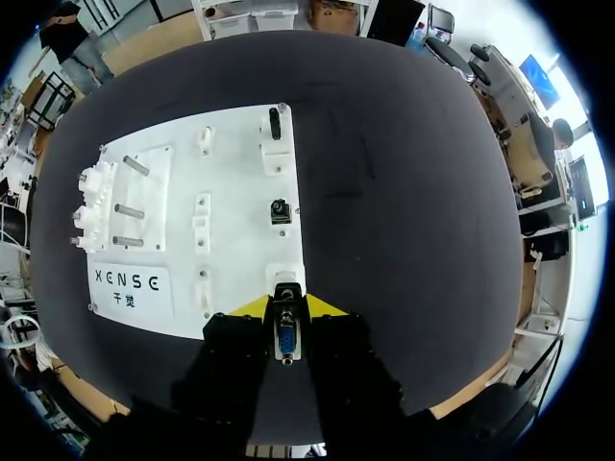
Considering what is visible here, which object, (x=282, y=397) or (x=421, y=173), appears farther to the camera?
(x=421, y=173)

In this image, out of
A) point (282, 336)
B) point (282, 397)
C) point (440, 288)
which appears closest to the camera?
point (282, 336)

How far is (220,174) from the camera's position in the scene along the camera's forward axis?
19.2 centimetres

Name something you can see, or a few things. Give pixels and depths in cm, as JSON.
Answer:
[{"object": "white board", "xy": [241, 173], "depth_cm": 19.3}, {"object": "multi-pin plug", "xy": [285, 342], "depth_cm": 9.2}]

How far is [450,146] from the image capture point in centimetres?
22.4

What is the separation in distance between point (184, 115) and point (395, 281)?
325mm

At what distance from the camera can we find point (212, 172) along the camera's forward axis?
19.2 cm

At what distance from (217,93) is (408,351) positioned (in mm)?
407

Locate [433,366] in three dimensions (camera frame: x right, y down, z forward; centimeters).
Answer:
(18.8, 19.4, 17.7)

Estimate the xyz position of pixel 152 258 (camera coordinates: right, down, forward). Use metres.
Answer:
(-0.152, 0.037, 0.174)

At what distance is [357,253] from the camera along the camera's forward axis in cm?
19.5

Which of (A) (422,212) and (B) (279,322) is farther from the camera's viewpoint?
(A) (422,212)

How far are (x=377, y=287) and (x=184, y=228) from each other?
20.5cm

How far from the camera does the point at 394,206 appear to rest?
0.20m

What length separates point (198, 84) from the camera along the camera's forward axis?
0.22m

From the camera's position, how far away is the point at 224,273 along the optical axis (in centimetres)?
17.9

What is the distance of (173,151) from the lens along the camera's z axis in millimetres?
193

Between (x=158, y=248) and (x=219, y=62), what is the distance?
0.28 metres
